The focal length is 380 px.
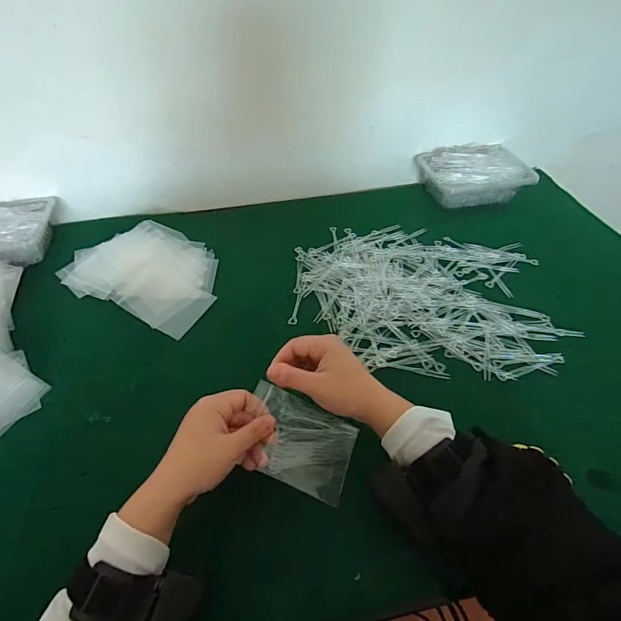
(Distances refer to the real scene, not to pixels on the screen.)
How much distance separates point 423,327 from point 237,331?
0.800ft

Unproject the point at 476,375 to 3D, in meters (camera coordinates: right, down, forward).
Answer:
(0.199, 0.078, 0.454)

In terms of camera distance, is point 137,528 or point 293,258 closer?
point 137,528

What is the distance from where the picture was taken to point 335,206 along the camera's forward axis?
27.39 inches

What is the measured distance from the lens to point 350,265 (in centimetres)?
56.8

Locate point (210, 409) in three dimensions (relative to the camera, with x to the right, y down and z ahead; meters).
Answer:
(-0.092, 0.091, 0.348)

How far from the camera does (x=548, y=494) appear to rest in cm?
32.8

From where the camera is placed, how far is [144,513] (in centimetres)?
29.7

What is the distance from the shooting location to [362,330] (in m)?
0.494

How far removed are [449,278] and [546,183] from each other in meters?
0.339

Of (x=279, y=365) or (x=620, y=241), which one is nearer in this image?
(x=279, y=365)

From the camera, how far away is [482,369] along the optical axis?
17.96 inches

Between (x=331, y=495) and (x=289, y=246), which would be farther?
(x=289, y=246)

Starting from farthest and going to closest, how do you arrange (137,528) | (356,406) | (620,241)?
(620,241) → (356,406) → (137,528)

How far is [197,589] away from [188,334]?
0.290 meters

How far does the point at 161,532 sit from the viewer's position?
0.303 m

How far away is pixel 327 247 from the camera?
1.982ft

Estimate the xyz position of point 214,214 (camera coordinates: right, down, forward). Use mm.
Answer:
(-168, -168, 666)

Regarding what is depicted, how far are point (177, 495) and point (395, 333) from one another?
30.6 cm

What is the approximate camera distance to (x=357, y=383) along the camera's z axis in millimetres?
354

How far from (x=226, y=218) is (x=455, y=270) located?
388 mm

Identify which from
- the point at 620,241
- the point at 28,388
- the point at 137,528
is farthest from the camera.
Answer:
the point at 620,241

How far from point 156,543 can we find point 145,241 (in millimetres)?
439
